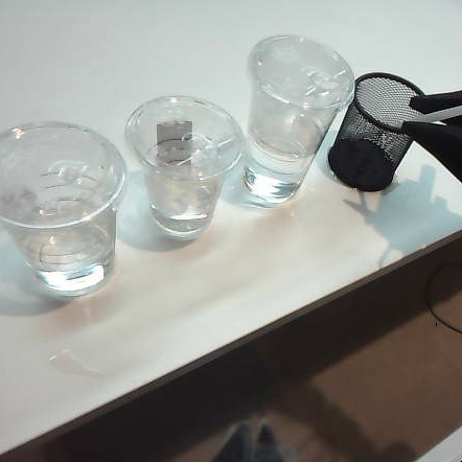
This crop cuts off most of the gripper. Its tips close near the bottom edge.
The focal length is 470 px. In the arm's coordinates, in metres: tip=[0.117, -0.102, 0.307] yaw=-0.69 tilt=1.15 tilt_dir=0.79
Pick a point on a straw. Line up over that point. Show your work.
Straw: pixel (445, 112)
Going straight down, the gripper lands: below the picture
Error right in the picture ≈ 0.180 m
Error up in the picture ≈ 0.355 m
Picture right, in the arm's axes = (cos(yaw), sin(yaw)) = (cos(-0.69), sin(-0.69)) = (0.771, -0.637)
Picture up, in the arm's axes = (-sin(yaw), cos(yaw)) = (0.637, 0.771)
Move = error right × picture right + error up × picture up = 0.180 × (0.771, -0.637) + 0.355 × (0.637, 0.771) = (0.365, 0.159) m
Target = tip + move = (0.117, -0.102) + (0.365, 0.159) = (0.482, 0.057) m
Length of the move = √(0.365² + 0.159²) = 0.398 m
Already lined up (within 0.02 m)? 0.398 ≥ 0.02, so no
